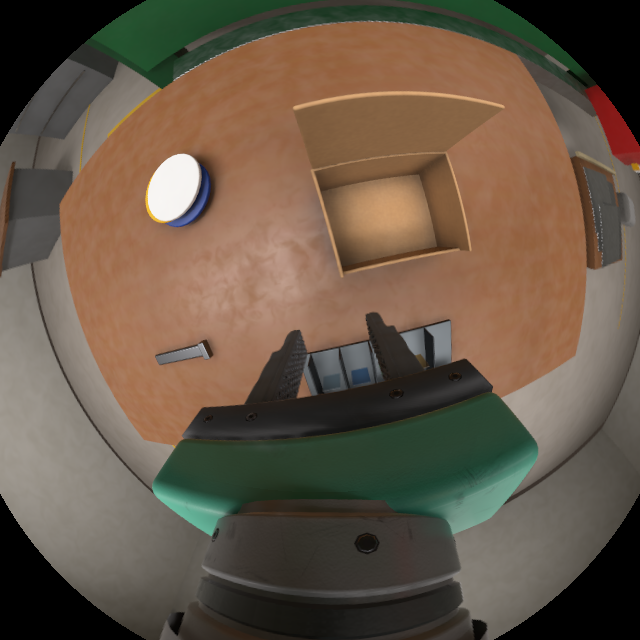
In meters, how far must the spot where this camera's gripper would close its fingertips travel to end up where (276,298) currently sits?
0.196

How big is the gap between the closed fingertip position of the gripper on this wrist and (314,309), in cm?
17.6

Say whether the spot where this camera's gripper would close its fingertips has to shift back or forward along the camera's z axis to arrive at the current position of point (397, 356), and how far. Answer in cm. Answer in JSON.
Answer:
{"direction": "back", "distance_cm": 8.3}

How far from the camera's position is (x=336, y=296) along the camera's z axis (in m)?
0.347

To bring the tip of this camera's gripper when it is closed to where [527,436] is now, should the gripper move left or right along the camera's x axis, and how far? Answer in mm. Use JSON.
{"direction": "right", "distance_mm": 35}

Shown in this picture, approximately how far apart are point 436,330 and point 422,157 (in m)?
0.275

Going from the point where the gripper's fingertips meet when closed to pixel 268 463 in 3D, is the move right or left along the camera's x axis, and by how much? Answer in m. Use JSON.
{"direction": "left", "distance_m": 0.027}

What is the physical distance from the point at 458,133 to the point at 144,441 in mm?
3551

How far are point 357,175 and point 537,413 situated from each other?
2929mm

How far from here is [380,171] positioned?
0.241 m

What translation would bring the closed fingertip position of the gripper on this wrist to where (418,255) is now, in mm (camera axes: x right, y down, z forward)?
(110, -93, 63)

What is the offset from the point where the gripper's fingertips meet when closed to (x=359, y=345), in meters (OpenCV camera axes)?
(0.053, 0.031, 0.178)

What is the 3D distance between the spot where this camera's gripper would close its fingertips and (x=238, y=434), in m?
0.131

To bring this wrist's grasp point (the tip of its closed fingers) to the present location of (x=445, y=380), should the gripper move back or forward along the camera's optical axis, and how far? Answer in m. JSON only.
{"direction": "back", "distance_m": 0.124}

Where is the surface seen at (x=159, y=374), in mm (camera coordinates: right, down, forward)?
(-402, 136, 435)

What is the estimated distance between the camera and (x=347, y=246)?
317 mm

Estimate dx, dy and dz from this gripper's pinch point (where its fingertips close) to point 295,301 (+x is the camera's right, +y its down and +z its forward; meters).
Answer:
(-0.053, -0.042, 0.169)

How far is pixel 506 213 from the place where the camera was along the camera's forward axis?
10.65 inches

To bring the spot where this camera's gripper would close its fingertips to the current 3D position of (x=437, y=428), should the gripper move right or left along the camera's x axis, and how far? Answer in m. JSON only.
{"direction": "right", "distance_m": 0.016}

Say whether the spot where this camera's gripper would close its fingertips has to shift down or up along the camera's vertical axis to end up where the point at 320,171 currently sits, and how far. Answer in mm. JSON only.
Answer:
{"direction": "up", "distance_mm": 178}
